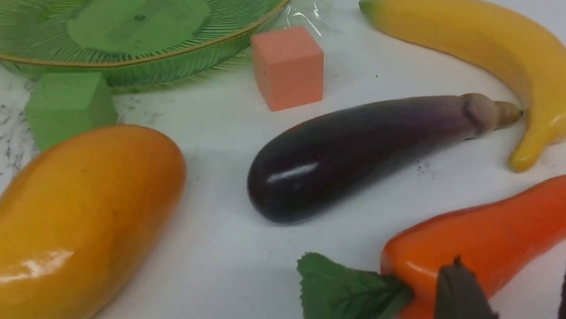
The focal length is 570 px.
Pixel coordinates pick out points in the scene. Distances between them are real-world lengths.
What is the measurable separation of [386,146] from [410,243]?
0.067 meters

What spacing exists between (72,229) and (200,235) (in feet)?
0.244

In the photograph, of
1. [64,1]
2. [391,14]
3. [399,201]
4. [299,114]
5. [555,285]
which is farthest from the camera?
[64,1]

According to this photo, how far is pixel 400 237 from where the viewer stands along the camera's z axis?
0.232 meters

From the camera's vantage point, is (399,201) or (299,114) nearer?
(399,201)

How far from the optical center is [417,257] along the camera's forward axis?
21.9 cm

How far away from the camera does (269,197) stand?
0.266 meters

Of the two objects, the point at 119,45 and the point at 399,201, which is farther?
the point at 119,45

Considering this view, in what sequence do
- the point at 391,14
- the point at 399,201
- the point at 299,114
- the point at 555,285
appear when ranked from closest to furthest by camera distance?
the point at 555,285, the point at 399,201, the point at 299,114, the point at 391,14

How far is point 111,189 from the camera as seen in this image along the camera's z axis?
0.241 metres

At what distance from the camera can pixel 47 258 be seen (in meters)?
0.217

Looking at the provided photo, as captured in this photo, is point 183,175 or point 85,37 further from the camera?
point 85,37

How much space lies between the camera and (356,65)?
0.390 metres

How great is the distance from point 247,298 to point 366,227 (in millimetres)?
69

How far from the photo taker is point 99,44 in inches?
16.57

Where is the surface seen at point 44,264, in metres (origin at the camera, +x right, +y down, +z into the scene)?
(-0.089, 0.039, 0.216)

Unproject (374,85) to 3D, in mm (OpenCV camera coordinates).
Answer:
(59, -48, 373)

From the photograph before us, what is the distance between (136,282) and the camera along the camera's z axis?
0.879ft

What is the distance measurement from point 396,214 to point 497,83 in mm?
133

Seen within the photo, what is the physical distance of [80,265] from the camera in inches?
8.76

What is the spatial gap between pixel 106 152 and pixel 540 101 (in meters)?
0.227

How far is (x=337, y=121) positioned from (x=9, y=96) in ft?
0.747

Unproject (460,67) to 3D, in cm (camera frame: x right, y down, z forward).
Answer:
(11.8, -6.1, 38.3)
